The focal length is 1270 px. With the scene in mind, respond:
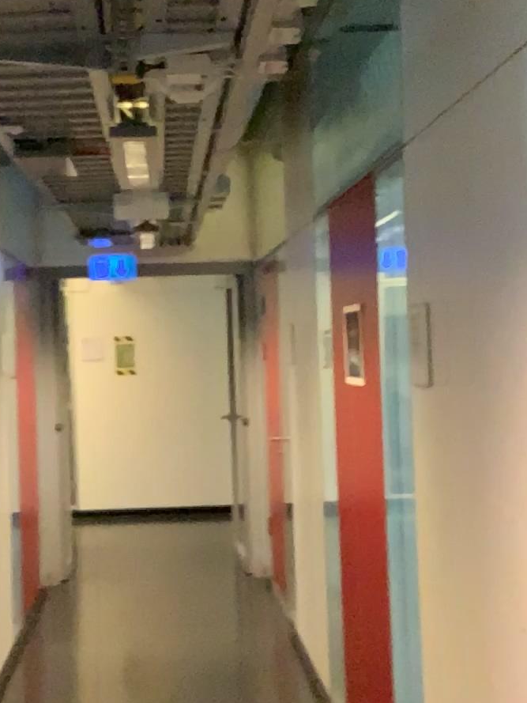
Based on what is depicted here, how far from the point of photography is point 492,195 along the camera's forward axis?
2575mm

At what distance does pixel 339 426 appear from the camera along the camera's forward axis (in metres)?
4.68

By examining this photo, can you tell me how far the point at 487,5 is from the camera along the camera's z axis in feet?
8.31

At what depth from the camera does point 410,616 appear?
3.60 metres

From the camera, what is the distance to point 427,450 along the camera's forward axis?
3.27 m

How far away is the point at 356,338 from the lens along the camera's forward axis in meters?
4.32

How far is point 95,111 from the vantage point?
374 centimetres
